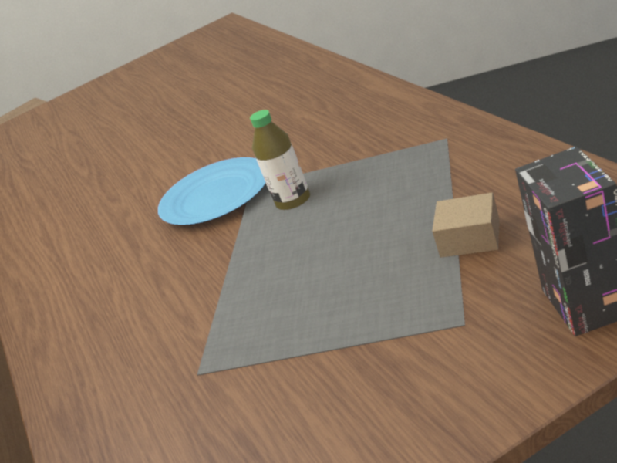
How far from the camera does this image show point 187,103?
183.7 centimetres

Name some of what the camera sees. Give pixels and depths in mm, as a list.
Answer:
- bottle (278, 163): 1251 mm

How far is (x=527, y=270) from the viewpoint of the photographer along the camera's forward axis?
991 millimetres

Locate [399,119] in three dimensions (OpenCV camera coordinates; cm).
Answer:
(15.5, -19.1, 143.1)

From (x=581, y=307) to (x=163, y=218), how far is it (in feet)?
2.419

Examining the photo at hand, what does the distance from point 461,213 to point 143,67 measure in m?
1.331

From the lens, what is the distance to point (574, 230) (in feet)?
2.653

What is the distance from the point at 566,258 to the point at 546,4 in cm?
292.3

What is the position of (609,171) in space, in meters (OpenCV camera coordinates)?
(0.398, -0.079, 1.103)

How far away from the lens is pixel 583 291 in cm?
84.7

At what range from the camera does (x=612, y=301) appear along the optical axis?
860 mm

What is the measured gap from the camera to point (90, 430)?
1009 millimetres

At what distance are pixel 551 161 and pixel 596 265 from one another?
0.114 metres

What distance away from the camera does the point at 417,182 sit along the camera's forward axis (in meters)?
1.236

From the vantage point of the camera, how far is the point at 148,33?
3.708 m

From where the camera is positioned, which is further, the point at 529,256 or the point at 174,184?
the point at 174,184

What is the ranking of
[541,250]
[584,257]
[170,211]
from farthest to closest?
[170,211]
[541,250]
[584,257]

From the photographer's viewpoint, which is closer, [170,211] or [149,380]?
[149,380]
